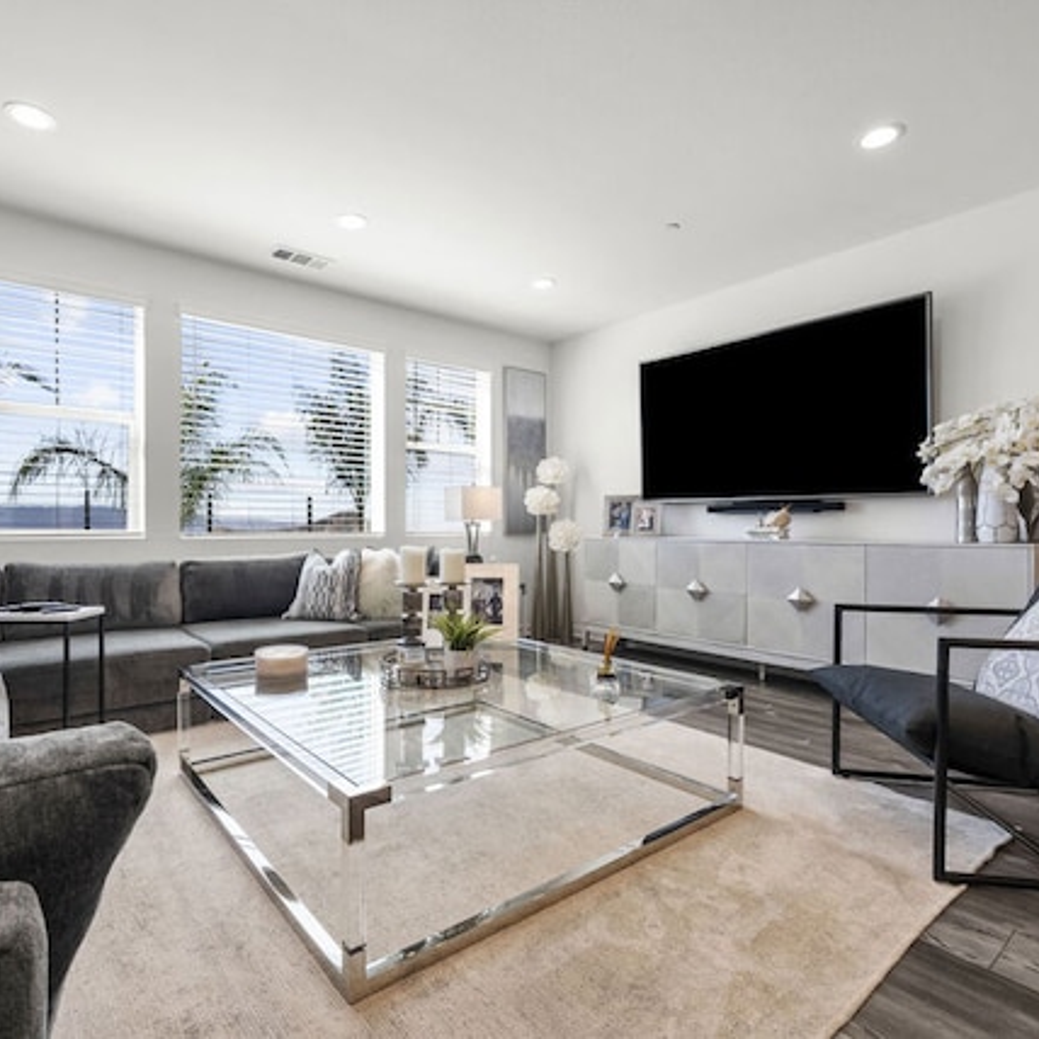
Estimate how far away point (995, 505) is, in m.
2.88
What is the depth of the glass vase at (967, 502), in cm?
301.4
